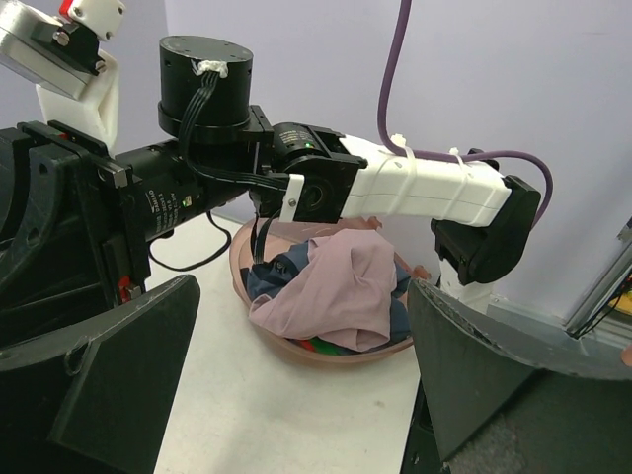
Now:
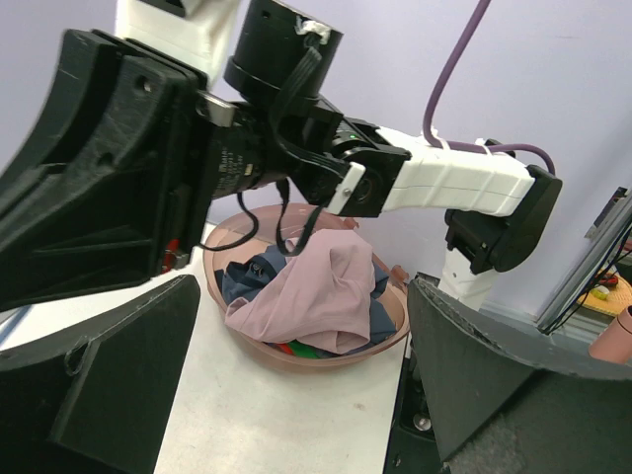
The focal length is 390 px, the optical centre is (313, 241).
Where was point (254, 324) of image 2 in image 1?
[276, 320]
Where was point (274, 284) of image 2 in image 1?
[295, 282]
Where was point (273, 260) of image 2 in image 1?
[295, 258]
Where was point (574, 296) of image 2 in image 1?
[605, 299]
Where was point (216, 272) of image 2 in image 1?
[242, 269]
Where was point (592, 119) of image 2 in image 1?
[624, 117]
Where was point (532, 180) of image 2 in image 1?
moved
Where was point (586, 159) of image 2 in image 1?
[617, 158]
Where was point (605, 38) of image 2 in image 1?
out of view
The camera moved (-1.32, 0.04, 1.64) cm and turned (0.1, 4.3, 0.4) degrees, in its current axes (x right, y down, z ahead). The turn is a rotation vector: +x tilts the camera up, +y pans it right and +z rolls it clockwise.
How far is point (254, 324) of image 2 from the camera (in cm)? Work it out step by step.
In image 1: (276, 320)
Lens distortion: small
Corrected for the turn = (276, 320) rotated by (-0.1, -4.3, -0.4) degrees = (247, 322)
Shift in x = 247 - 254 = -7 px, too small to triangulate
Depth ≈ 58.7 cm
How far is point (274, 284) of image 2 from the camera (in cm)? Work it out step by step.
In image 1: (295, 282)
Lens distortion: small
Corrected for the turn = (295, 282) rotated by (-0.1, -4.3, -0.4) degrees = (266, 283)
Shift in x = 266 - 274 = -8 px, too small to triangulate
Depth ≈ 62.0 cm
